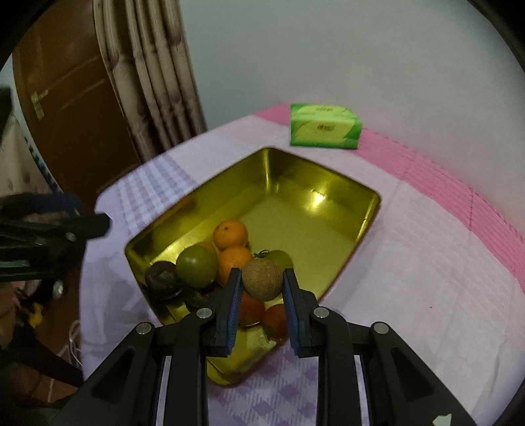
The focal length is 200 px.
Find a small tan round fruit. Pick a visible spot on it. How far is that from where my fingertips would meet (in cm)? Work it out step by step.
Where the fingertips would meet: at (263, 277), depth ~ 12.9 cm
Small tan round fruit: at (261, 274), depth ~ 10.7 cm
Forward = object depth - fingertip depth = 10.7 - 12.9 = -2.2 cm
Right of the fingertips ~ -0.1 cm
Down from the fingertips ~ -0.8 cm
Distance = sqrt(forward**2 + right**2 + down**2) = sqrt((-2.2)**2 + (-0.1)**2 + (-0.8)**2) = 2.3 cm
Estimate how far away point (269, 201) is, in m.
0.264
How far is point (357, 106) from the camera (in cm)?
38.6
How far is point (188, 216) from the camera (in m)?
0.231
